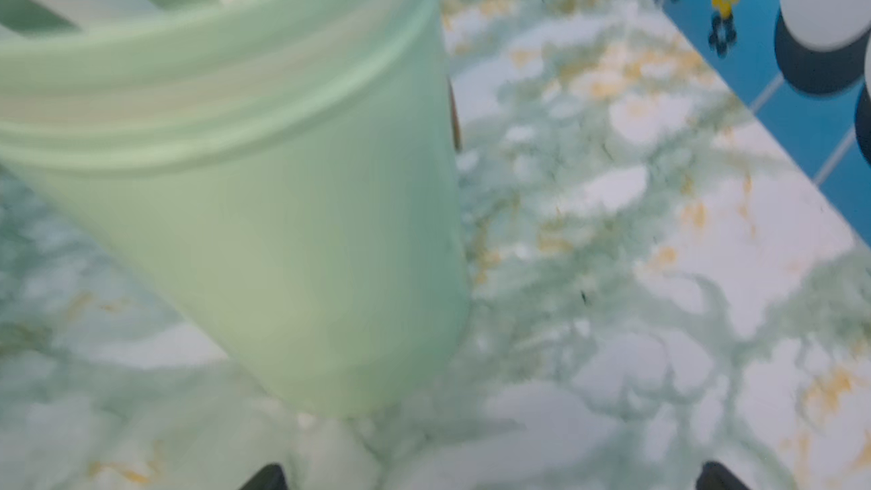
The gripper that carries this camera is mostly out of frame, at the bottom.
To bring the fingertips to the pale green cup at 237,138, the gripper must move 4.3 centimeters to the left, 6.7 centimeters up and 1.4 centimeters forward.
